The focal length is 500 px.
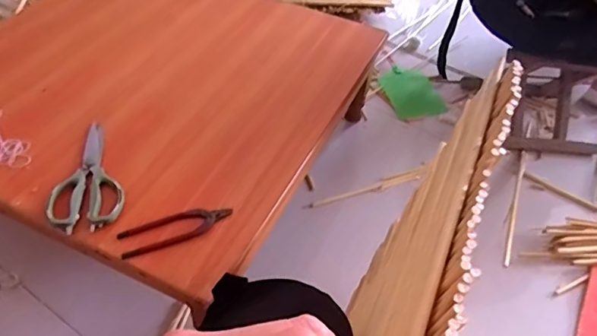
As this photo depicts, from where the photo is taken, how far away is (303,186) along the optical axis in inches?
40.90

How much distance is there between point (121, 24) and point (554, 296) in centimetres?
100.7

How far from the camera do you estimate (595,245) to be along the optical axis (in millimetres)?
944

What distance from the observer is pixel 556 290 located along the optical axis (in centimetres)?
91.1

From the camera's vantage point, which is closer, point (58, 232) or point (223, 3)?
point (58, 232)

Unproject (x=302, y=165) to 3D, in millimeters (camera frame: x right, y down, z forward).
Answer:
(7, -4, 787)

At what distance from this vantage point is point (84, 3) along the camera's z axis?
1098 mm

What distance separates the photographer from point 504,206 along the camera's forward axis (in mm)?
1043

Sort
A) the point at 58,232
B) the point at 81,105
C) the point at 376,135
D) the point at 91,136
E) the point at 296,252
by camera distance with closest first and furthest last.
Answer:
the point at 58,232
the point at 91,136
the point at 81,105
the point at 296,252
the point at 376,135

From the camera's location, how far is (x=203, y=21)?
1.05 m

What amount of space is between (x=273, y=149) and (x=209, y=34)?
355 millimetres

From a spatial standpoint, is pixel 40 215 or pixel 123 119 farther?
pixel 123 119

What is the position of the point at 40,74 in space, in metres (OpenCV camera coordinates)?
(-0.474, -0.171, 0.915)

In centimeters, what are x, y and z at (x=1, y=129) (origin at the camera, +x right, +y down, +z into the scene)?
(-49.1, -6.3, 82.3)

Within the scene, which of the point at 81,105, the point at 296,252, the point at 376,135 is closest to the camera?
the point at 81,105

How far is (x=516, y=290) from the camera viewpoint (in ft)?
2.98

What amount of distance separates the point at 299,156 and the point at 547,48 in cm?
51.5

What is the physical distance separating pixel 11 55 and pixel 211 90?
40.1 cm

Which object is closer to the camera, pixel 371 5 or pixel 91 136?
pixel 91 136

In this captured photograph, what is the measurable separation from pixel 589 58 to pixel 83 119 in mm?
905

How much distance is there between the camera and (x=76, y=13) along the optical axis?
1.07 metres

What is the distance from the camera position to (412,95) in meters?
1.28

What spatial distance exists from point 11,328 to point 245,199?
462 millimetres
